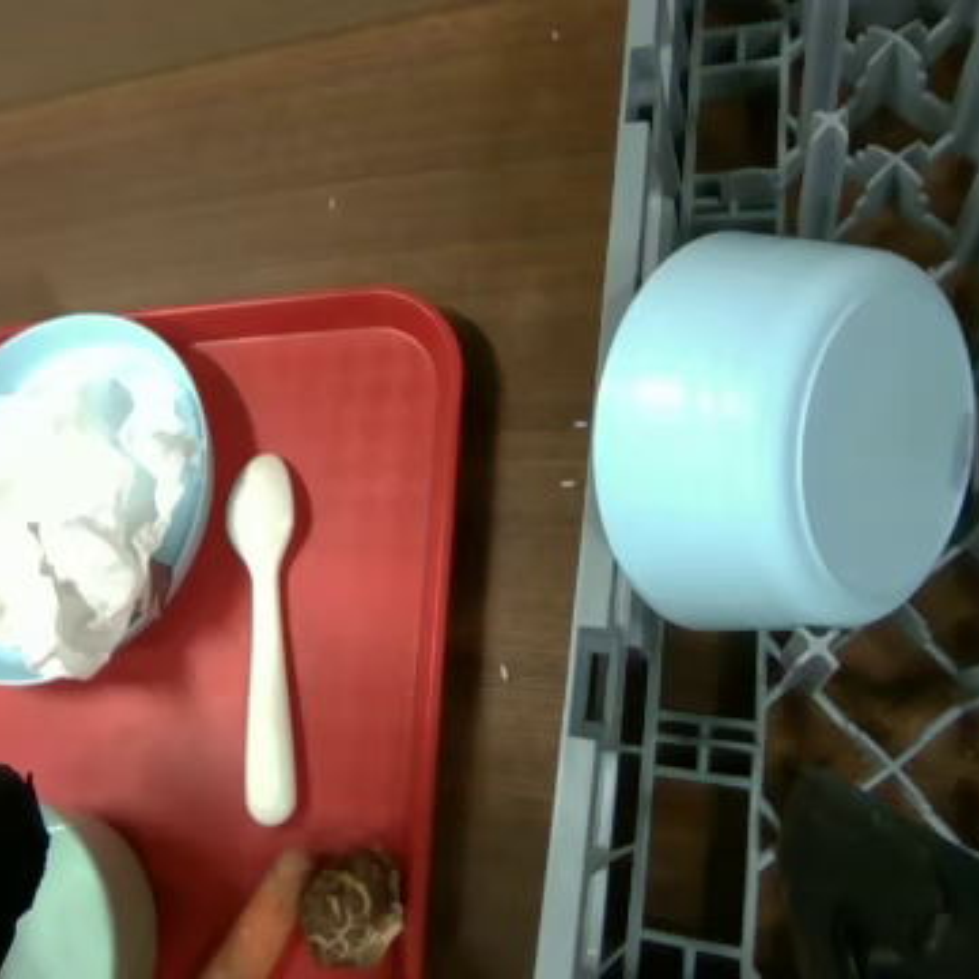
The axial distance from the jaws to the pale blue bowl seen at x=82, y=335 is 36.2 centimetres.
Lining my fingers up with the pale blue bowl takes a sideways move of 16.4 centimetres left.
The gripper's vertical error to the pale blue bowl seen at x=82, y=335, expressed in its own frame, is 4.3 centimetres down.
